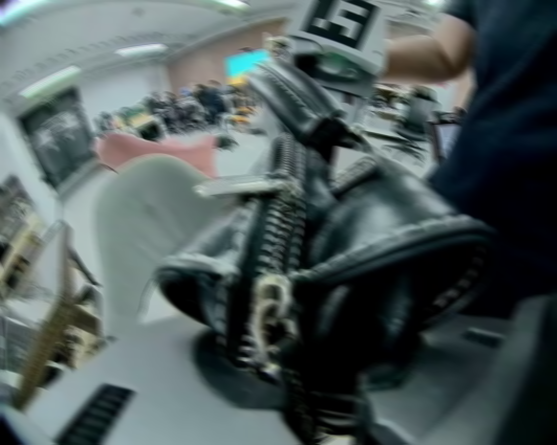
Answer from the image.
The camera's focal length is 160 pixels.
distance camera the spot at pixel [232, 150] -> Roughly 2.44 metres.
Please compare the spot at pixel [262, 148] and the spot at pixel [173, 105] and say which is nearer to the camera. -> The spot at pixel [262, 148].
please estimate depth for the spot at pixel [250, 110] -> Roughly 2.78 metres.
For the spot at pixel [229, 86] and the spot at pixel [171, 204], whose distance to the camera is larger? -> The spot at pixel [229, 86].
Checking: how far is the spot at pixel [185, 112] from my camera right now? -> Roughly 3.59 metres.
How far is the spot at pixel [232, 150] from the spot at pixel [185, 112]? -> Roughly 2.88 metres.
